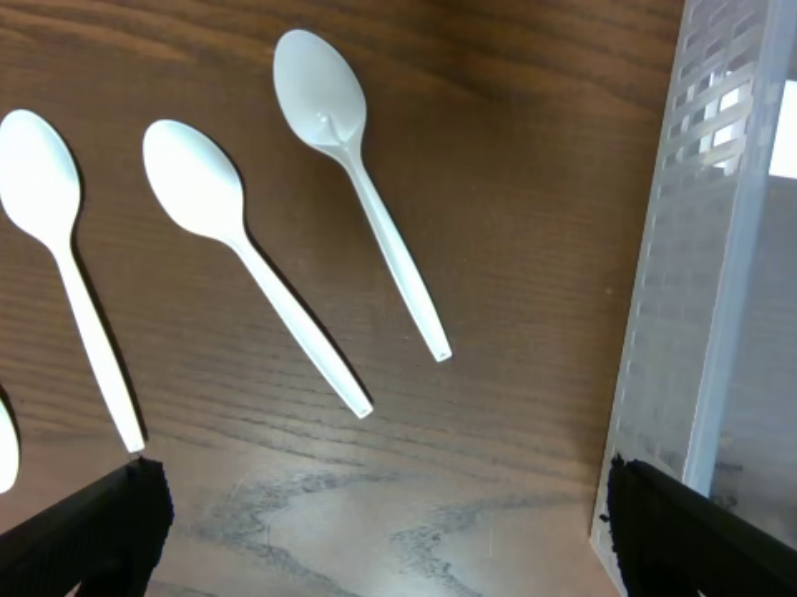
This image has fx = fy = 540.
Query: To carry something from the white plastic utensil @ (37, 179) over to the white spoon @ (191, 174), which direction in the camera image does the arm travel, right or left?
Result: right
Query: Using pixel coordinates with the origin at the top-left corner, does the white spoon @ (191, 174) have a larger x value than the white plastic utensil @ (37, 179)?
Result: yes
